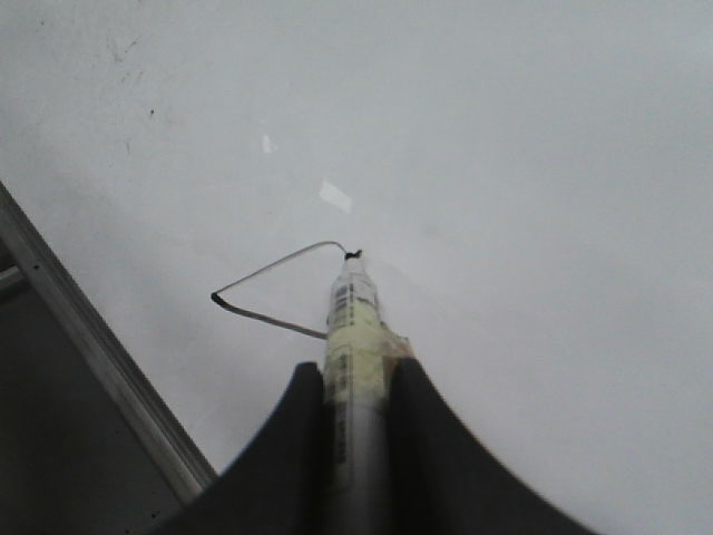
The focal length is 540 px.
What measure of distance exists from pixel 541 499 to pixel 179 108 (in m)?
0.229

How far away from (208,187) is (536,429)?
160mm

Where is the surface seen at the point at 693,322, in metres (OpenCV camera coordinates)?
(0.092, 0.018, 0.152)

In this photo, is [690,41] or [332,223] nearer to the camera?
[690,41]

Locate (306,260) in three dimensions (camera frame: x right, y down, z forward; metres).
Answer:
(-0.021, 0.002, 0.211)

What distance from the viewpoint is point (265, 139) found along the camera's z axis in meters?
0.224

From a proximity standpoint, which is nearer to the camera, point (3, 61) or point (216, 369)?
point (216, 369)

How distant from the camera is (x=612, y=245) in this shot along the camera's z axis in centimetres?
16.3

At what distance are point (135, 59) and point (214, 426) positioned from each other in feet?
0.575

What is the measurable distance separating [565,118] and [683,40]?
3.7 cm

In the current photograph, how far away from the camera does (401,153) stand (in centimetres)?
19.6

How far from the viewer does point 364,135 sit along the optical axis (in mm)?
203

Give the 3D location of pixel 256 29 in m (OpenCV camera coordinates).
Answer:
(-0.044, -0.095, 0.231)

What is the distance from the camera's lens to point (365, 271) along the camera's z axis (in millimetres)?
198

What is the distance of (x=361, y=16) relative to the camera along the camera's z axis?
8.18 inches

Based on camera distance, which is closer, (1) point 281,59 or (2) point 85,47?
(1) point 281,59

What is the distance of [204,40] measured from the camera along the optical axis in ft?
0.801

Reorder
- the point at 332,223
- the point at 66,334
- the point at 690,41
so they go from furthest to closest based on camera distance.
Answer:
1. the point at 66,334
2. the point at 332,223
3. the point at 690,41

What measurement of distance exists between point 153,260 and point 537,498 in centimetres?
21.4

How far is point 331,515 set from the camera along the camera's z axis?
86mm

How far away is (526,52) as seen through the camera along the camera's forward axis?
0.584 feet

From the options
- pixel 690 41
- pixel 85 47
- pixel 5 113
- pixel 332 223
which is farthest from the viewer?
pixel 5 113
